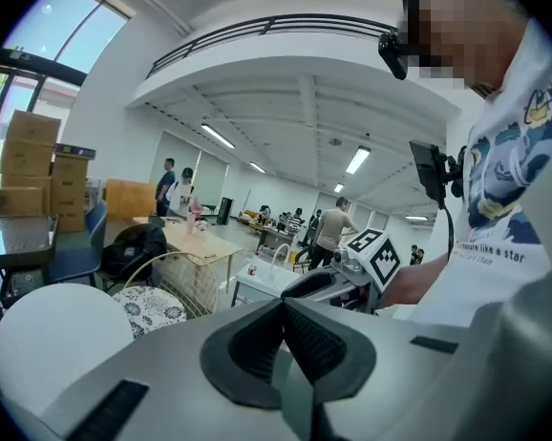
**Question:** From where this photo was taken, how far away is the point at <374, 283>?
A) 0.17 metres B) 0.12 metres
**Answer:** A

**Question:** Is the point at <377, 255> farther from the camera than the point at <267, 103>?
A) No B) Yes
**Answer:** A

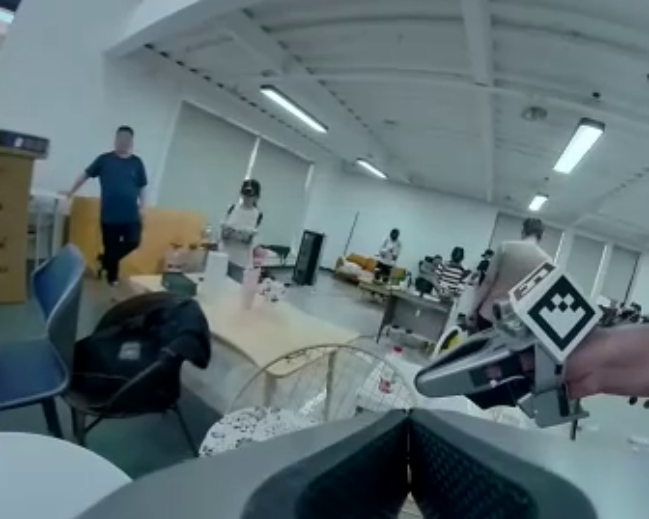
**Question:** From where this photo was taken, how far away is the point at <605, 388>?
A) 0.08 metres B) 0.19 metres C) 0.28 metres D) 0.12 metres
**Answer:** B

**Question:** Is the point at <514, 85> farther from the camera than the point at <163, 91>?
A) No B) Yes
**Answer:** A

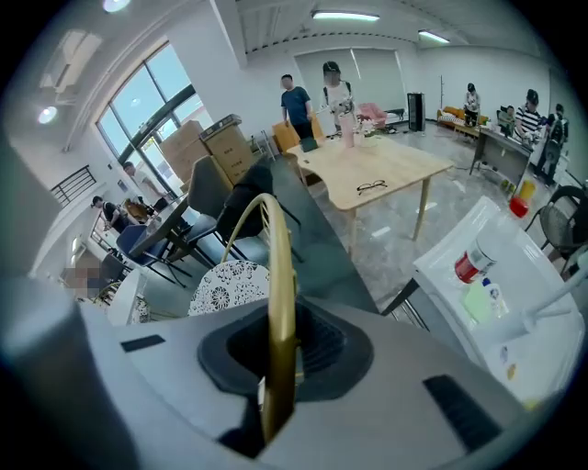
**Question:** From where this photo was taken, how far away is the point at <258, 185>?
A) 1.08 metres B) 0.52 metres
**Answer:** B

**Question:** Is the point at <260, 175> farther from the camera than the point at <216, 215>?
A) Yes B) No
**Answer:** B

